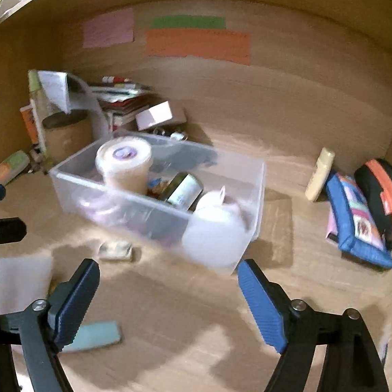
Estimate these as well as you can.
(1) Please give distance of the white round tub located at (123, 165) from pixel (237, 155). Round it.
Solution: About 17 centimeters.
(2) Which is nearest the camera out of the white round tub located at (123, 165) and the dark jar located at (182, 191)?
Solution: The white round tub.
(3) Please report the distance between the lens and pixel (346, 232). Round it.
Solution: About 23 centimeters.
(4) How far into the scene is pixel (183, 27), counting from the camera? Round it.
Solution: About 30 centimeters.
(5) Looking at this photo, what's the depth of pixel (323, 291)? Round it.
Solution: About 21 centimeters.
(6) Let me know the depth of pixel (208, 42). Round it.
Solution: About 31 centimeters.
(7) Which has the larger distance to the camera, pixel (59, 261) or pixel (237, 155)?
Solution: Pixel (237, 155).
